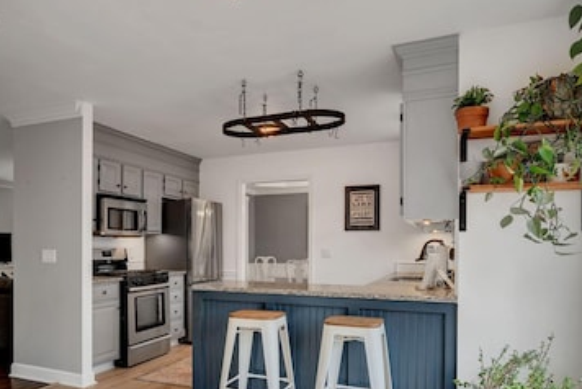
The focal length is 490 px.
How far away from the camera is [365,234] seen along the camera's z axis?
590 centimetres

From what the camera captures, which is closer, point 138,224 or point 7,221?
point 138,224

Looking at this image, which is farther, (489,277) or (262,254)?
(262,254)

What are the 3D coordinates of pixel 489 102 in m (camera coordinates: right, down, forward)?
(1.05, -0.48, 2.92)

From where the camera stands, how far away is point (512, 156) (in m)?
2.68

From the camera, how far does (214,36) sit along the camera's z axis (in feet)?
9.56

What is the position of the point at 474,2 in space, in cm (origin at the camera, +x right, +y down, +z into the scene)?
(88, -93, 271)

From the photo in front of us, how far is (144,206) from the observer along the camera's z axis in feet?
17.3

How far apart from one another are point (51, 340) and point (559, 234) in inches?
148

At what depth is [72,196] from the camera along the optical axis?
3940 millimetres

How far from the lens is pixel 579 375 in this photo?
8.74 feet

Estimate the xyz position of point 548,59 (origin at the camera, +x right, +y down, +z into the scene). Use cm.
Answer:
(133, -69, 293)

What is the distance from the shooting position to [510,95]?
293cm

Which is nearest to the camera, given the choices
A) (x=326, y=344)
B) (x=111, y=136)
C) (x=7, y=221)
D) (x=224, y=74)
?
(x=326, y=344)

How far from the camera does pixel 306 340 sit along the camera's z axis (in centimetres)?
320

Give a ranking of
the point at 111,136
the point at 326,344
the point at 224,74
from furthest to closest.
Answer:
1. the point at 111,136
2. the point at 224,74
3. the point at 326,344

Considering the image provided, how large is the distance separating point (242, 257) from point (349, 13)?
13.4ft

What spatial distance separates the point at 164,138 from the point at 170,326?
210cm

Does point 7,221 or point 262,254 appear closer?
point 7,221

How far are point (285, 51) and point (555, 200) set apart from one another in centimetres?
173

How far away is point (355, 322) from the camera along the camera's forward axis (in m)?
2.76

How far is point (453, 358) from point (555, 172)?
112cm

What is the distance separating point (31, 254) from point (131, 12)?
255 centimetres
